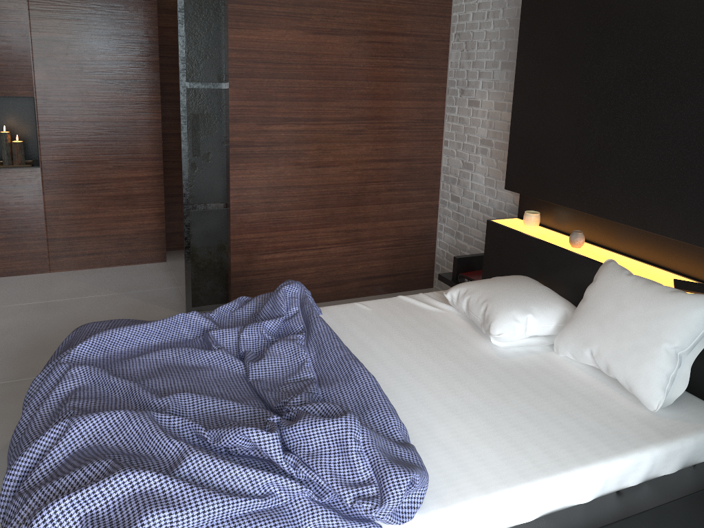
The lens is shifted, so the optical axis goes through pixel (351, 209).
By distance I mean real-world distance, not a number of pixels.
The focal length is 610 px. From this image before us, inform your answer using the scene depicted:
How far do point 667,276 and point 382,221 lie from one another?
203 cm

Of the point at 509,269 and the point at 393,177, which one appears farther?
the point at 393,177

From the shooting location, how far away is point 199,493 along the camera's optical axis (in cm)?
137

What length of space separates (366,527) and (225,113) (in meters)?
2.71

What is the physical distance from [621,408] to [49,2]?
4217 millimetres

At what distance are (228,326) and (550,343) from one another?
1.36 m

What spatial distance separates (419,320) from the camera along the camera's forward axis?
2.82 meters

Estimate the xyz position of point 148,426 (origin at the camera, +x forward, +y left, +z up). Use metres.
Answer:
(1.58, 0.53, -0.57)

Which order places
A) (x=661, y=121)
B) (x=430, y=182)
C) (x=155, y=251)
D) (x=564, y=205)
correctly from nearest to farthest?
(x=661, y=121) → (x=564, y=205) → (x=430, y=182) → (x=155, y=251)

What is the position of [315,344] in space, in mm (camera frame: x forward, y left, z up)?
(2178, 129, -482)

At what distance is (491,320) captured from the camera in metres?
2.55

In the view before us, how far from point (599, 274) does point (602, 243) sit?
490 millimetres

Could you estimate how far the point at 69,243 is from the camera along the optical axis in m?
4.56

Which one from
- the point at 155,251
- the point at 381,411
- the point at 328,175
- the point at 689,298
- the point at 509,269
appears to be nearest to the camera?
the point at 381,411

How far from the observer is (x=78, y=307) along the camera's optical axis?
12.9 feet

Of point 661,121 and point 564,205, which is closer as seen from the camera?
point 661,121

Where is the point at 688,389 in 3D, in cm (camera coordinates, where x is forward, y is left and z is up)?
(231, -128, -68)

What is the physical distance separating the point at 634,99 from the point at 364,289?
2271mm

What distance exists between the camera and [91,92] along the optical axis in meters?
4.40

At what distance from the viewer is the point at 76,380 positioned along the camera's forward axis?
1.95 m

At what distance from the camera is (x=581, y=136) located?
2.86 meters

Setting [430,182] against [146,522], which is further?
[430,182]

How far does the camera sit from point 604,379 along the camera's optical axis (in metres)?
2.33
